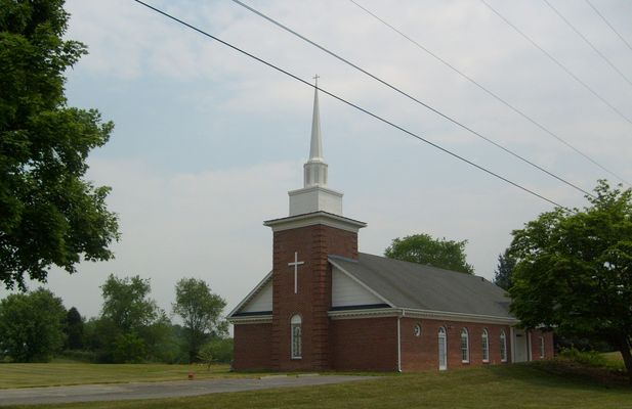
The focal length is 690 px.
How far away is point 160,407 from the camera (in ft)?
61.1

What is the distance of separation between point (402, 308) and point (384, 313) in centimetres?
99

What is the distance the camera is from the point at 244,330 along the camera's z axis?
141 feet

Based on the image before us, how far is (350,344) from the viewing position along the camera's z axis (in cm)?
3725

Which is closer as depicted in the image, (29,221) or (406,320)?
(29,221)

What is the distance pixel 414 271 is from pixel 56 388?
2727 centimetres

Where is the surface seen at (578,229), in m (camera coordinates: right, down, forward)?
(12.18, 1.17, 32.19)

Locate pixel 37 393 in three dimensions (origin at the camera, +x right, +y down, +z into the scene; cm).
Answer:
(-936, 635, 2330)

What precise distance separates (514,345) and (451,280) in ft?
20.8

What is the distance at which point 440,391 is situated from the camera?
84.6 feet

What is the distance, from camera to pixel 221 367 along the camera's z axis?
53.2 m

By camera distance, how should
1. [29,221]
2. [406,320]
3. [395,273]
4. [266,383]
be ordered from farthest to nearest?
[395,273], [406,320], [266,383], [29,221]

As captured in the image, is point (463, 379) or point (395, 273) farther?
point (395, 273)

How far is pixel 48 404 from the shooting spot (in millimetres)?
18938

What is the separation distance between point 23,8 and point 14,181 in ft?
13.6

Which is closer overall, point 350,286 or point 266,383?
point 266,383

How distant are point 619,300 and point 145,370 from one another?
3133cm

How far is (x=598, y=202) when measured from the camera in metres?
34.1

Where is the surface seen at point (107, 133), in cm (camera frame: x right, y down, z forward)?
(-638, -217, 2117)

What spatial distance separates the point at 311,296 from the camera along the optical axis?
37875 millimetres

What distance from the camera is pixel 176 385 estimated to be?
26.5m

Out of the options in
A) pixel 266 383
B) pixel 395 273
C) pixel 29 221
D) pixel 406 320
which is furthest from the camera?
pixel 395 273

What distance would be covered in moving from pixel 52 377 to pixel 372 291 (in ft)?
54.4
